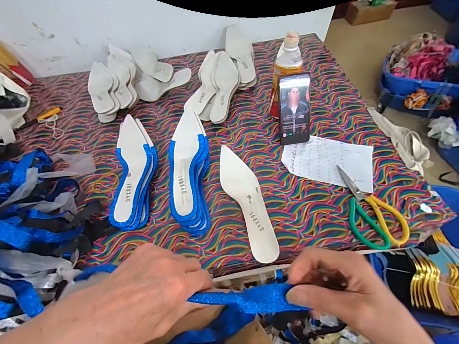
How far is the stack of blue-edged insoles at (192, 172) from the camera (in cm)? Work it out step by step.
Opposite edges: (188, 110), (189, 233)
Actual span across the line of sight: about 27.5 cm
Apparent span = sqrt((189 - 188)^2 + (233 - 110)^2) = 123 px
Focal length: about 210 px
Depth = focal length * actual span / apparent span = 210 * 27.5 / 123 = 47.0 cm
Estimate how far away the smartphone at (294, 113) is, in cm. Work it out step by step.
Opposite edges: (294, 74), (295, 143)
Actual span across the line of sight: about 16.8 cm
Apparent span = sqrt((295 - 294)^2 + (143 - 74)^2) = 69 px
Depth = focal length * actual span / apparent span = 210 * 16.8 / 69 = 51.1 cm
